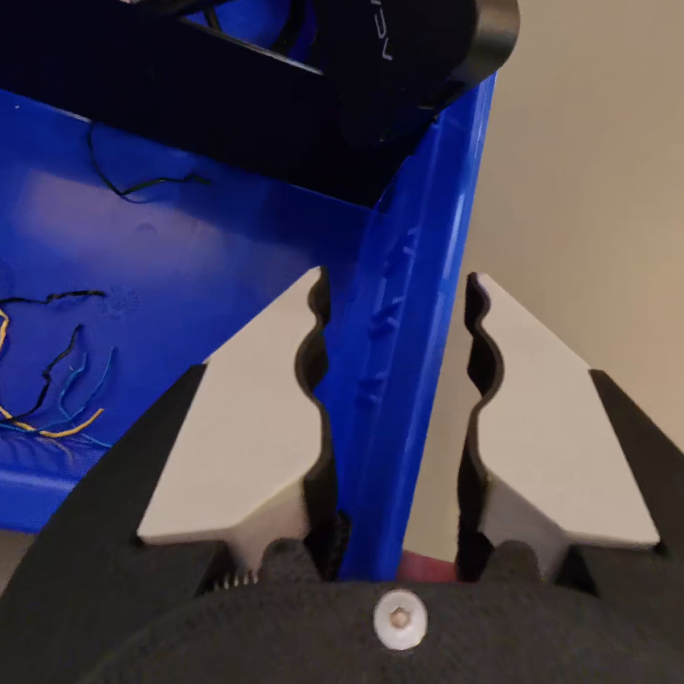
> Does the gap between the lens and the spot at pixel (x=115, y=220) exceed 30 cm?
no
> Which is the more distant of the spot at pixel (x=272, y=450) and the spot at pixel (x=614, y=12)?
the spot at pixel (x=614, y=12)
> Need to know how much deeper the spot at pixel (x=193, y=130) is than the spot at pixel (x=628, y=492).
12.1 cm
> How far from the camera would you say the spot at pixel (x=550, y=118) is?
23.9 cm
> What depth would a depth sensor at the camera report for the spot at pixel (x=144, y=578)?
6.3 cm
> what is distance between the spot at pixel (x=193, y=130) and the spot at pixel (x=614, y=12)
28.6 cm
